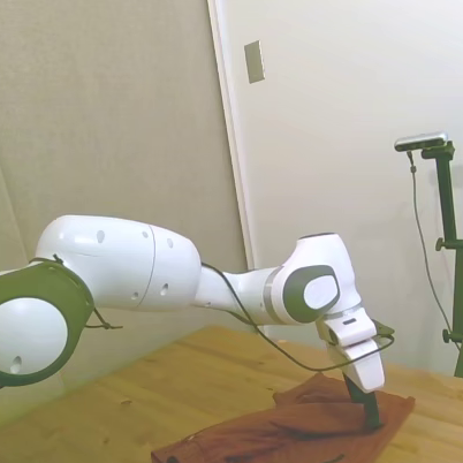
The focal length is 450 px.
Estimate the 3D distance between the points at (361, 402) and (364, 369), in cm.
17.5
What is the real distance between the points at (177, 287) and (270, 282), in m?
0.189
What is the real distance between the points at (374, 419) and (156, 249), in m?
0.476
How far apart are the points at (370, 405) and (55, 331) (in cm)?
52.4
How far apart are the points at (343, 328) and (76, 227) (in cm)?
41.7
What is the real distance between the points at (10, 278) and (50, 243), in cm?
7.3
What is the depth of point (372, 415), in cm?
75.8
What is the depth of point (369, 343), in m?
0.701
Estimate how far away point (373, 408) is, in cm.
75.4
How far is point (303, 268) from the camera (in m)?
0.677
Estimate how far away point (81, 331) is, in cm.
43.4
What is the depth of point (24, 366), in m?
0.390
